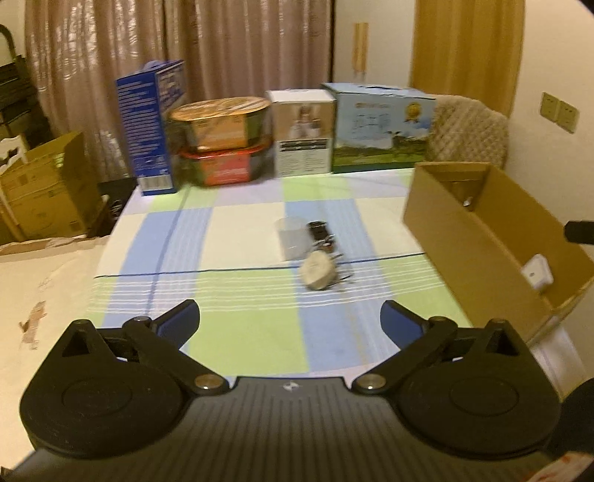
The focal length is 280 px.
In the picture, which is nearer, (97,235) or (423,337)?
(423,337)

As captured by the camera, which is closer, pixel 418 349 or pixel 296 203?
pixel 418 349

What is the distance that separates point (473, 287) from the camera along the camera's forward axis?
0.324 meters

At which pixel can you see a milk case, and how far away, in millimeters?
[378, 128], 590 millimeters

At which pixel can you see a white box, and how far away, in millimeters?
(303, 132), 572 millimeters

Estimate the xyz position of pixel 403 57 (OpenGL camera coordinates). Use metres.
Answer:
(0.343, 0.541, -0.669)

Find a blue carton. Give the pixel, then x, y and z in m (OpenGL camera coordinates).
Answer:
(150, 125), at (-0.282, 0.219, -0.475)

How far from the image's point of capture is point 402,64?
68.1 cm

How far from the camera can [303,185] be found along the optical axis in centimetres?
60.7

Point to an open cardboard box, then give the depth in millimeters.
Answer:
(479, 237), 305 millimeters

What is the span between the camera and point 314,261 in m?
0.394

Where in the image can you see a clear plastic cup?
(293,237)

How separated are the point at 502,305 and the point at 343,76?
4.172 feet

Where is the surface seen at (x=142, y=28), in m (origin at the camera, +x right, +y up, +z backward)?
(-0.791, 1.102, -1.008)

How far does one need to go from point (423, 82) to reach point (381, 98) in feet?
0.897

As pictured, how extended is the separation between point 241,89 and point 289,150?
39.89 inches

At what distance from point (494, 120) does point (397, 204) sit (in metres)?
0.591

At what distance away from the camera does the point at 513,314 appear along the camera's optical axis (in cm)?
24.6

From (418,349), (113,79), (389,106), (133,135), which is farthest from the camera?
(113,79)

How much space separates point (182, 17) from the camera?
99.0 cm

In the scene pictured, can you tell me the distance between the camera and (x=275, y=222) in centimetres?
51.3

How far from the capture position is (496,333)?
0.236 feet
